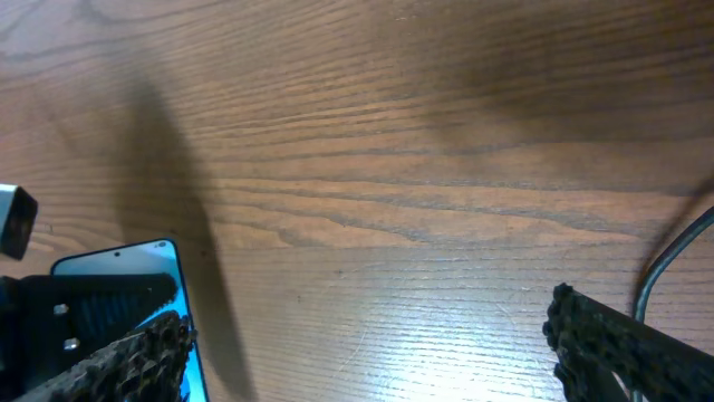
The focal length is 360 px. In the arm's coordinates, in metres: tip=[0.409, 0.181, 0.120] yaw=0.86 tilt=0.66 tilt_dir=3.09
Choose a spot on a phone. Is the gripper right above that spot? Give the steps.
Phone: at (150, 257)
Spot straight below the gripper: (448, 275)
Gap right in the image ~ -0.196 m
Gap up in the image ~ 0.005 m
Image right, in the arm's axes = (cos(yaw), sin(yaw)) = (cos(0.86), sin(0.86)) = (0.652, 0.758)
Image up, in the arm's axes = (-sin(yaw), cos(yaw)) = (-0.758, 0.652)
Move = gap right * image right + gap up * image up = -0.196 * (0.652, 0.758) + 0.005 * (-0.758, 0.652) = (-0.132, -0.145) m
Target = tip + move = (0.409, 0.181) + (-0.132, -0.145) = (0.277, 0.036) m
Distance to move = sqrt((-0.132)**2 + (-0.145)**2) = 0.196 m
Lined up (within 0.02 m)? 0.196 >= 0.02, so no
